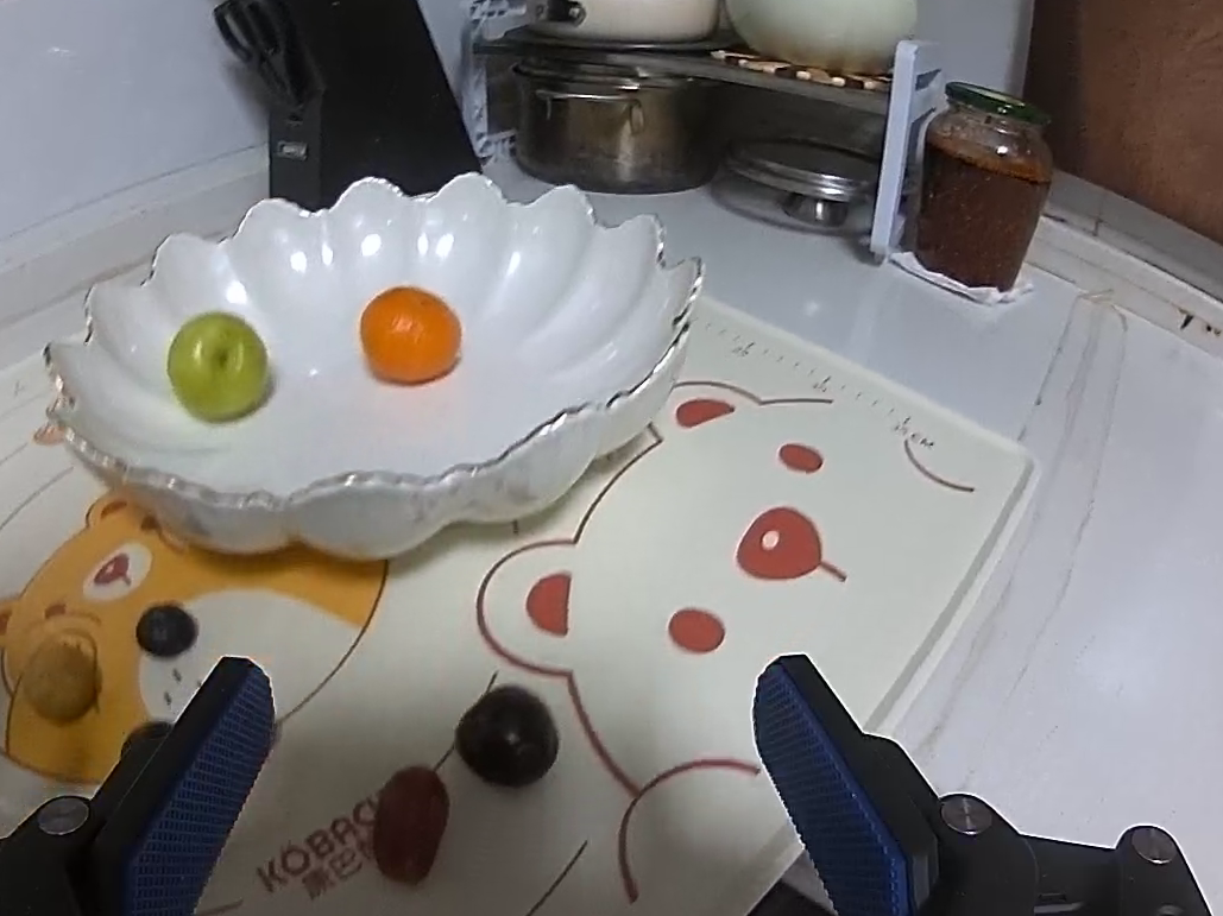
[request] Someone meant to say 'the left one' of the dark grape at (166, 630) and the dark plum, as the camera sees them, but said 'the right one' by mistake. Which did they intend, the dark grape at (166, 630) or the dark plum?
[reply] The dark grape.
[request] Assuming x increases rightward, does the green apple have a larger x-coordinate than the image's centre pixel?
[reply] No.
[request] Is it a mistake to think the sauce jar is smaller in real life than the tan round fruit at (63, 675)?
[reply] Yes.
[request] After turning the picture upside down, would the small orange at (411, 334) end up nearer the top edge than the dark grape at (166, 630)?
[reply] No.
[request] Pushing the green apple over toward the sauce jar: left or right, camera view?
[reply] Right.
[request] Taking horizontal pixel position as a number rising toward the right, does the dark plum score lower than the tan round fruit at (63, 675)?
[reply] No.
